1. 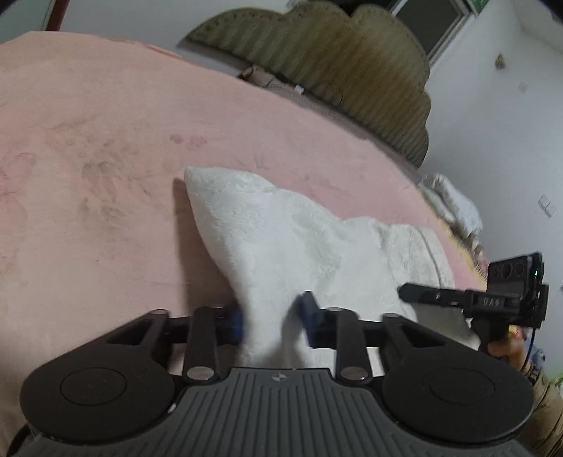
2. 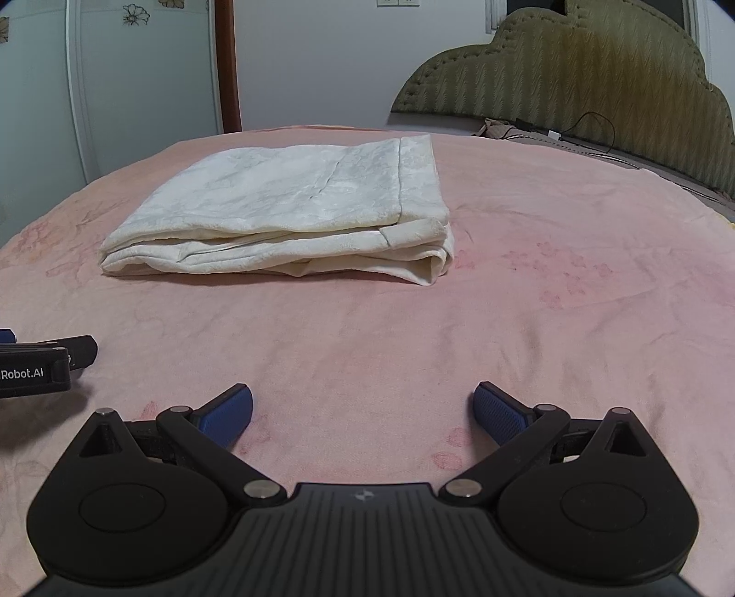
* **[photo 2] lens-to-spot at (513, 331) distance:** 0.164 metres
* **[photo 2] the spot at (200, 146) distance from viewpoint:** 0.637 metres
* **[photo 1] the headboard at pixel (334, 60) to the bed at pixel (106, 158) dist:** 1.693 metres
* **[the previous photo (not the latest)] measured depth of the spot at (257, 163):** 0.315 metres
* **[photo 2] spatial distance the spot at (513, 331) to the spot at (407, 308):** 0.057 metres
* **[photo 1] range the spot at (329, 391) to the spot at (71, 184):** 0.200 metres
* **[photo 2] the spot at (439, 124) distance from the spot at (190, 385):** 1.605 metres
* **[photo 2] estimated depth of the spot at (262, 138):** 0.615 metres
